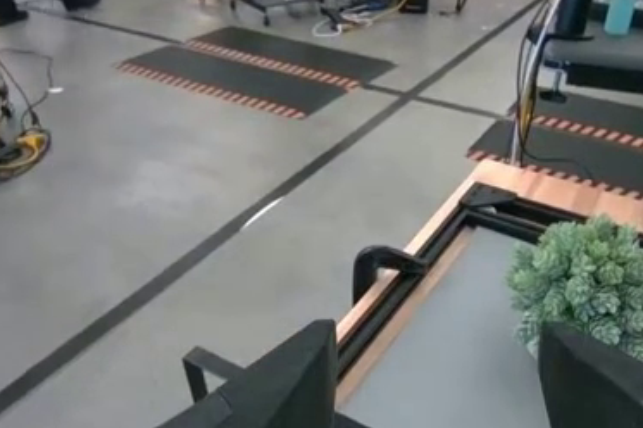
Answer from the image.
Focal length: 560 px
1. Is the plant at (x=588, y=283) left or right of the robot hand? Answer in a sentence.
With the gripper as reference, the plant at (x=588, y=283) sits to the right.
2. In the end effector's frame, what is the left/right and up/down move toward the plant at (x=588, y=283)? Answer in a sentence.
The sideways and vertical offset from the gripper's axis to the plant at (x=588, y=283) is 0.148 m to the right and 0.125 m down.
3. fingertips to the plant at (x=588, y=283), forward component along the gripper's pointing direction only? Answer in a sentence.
In the gripper's forward direction, the gap from the tips to the plant at (x=588, y=283) measures 0.314 m.
